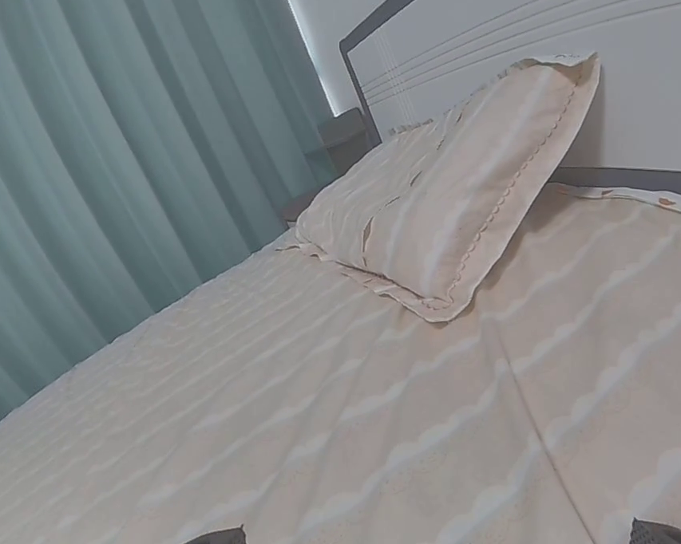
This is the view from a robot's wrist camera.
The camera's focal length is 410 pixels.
Question: Checking: how far is the spot at pixel 240,478 from the spot at pixel 99,303? (in inches) Answer in JSON.
Answer: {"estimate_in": 50.6}

Question: Estimate the camera's range to the spot at pixel 491,159. (in inches) Answer in JSON.
Answer: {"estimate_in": 19.6}

Question: How far is the spot at pixel 240,478 from where the picture was taken? (in inches) Answer in JSON.
Answer: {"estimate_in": 13.6}

Question: Which lies at a shorter distance from the camera: the spot at pixel 177,66 or the spot at pixel 455,506? Answer in JSON.
Answer: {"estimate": "spot at pixel 455,506"}

